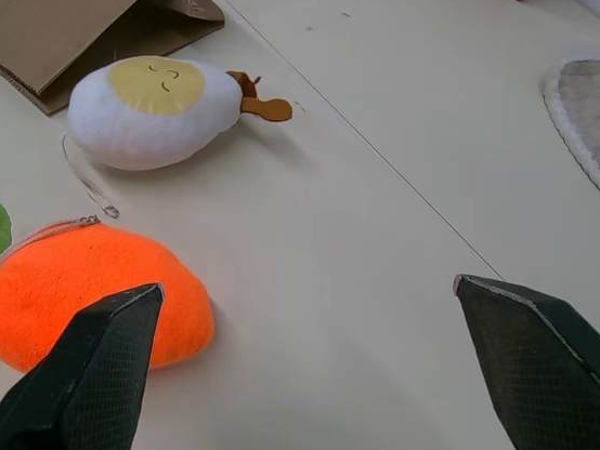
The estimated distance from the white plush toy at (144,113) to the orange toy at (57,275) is 96 mm.
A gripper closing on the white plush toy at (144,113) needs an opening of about 58 mm.
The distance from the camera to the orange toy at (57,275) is 155 mm.
